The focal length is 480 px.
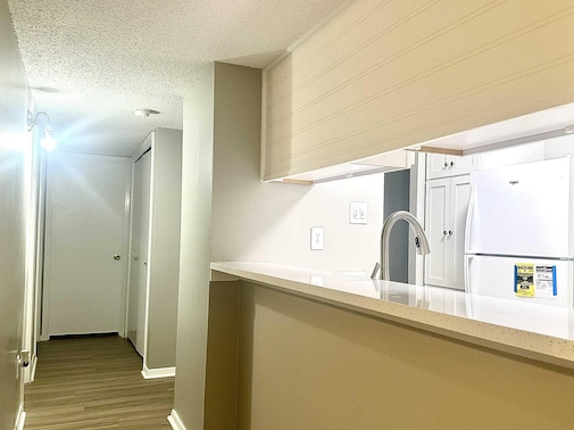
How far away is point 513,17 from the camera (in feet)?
3.71

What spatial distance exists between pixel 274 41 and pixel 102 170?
13.9ft

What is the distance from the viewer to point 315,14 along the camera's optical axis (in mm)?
2001

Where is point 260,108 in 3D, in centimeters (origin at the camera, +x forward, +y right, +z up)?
(277, -15, 61)

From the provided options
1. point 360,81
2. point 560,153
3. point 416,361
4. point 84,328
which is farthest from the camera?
point 84,328

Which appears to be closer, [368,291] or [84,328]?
[368,291]

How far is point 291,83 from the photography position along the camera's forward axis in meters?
2.40

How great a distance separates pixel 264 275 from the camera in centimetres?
191

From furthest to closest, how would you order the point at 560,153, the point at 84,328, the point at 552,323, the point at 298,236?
the point at 84,328 > the point at 560,153 > the point at 298,236 > the point at 552,323

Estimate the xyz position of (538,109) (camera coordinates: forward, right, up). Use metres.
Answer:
(1.06, 0.56, 0.23)

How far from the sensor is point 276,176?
8.37 feet

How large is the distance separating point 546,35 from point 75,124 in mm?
4094

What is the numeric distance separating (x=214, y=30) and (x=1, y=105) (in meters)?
0.93

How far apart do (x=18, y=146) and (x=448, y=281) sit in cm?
340

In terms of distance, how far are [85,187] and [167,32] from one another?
13.5 feet

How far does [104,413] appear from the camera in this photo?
11.3 ft

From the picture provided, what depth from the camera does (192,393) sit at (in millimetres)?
2863

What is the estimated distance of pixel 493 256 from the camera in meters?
3.58

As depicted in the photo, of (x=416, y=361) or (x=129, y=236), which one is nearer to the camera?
(x=416, y=361)

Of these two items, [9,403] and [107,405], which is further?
[107,405]

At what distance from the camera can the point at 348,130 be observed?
1.83 m

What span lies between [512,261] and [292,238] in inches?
67.9

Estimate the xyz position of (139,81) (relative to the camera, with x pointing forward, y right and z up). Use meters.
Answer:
(2.99, -0.90, 0.81)
